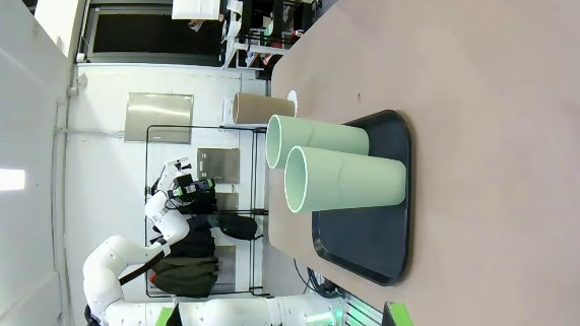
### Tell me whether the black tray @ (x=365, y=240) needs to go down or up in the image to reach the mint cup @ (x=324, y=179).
up

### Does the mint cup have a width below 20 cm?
yes

